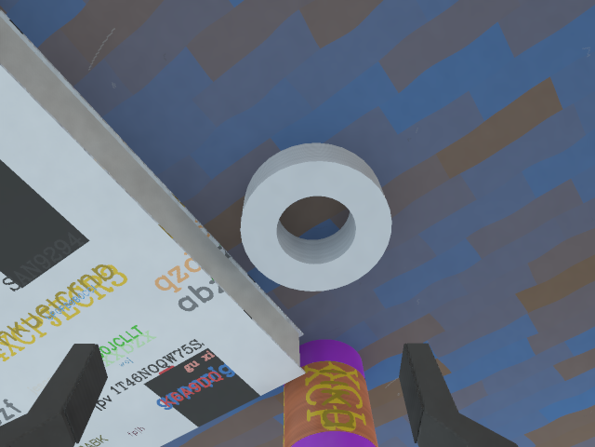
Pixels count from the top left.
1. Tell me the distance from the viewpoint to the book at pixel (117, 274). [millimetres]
187 mm, roughly.
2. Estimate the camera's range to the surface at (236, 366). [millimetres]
Estimated at 214 mm.
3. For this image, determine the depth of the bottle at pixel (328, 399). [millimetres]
I'd estimate 210 mm.
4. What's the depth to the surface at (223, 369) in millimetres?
About 215 mm from the camera.
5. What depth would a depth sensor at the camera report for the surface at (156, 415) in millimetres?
Its depth is about 230 mm.
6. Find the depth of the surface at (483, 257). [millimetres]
Roughly 219 mm from the viewpoint.
